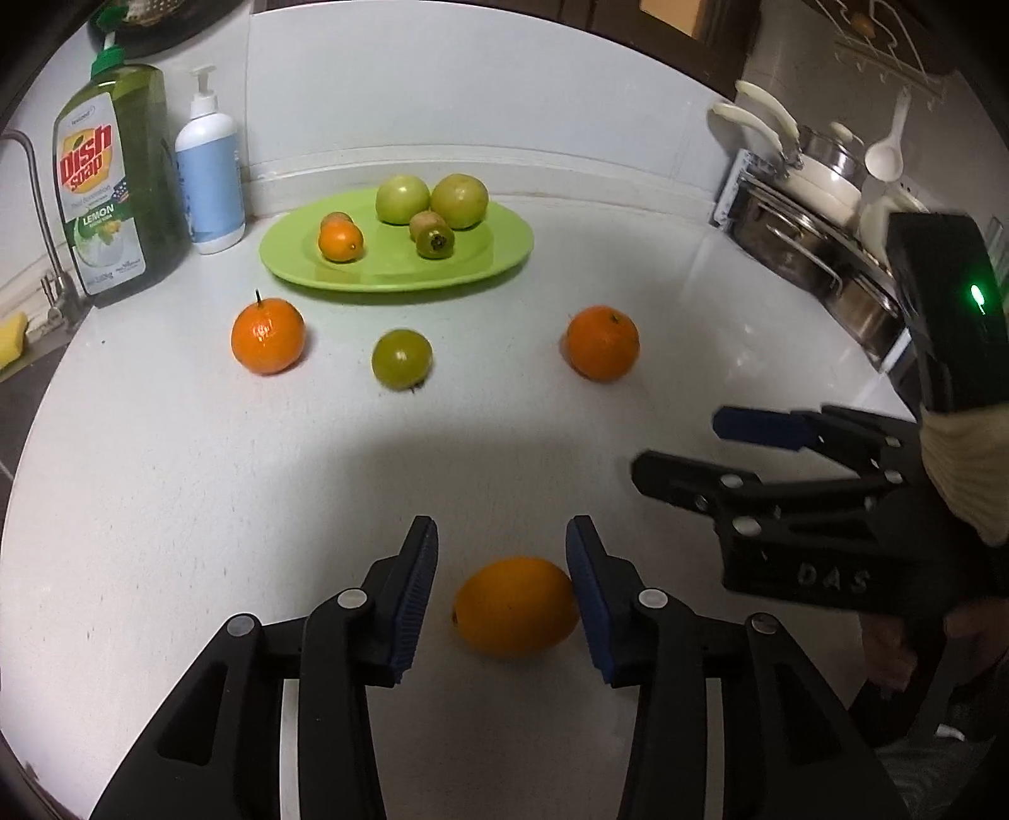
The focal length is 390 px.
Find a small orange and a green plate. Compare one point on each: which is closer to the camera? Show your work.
Small orange: at (600, 340), depth ≈ 19.1 cm
Green plate: at (390, 266), depth ≈ 25.4 cm
Compare the depths: 19.1 < 25.4
Closer: small orange
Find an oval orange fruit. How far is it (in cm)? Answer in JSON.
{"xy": [516, 607], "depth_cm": 9.2}
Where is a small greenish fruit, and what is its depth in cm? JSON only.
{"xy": [404, 195], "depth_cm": 28.2}
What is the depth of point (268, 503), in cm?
13.5
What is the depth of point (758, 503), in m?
0.095
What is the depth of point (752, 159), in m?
0.440
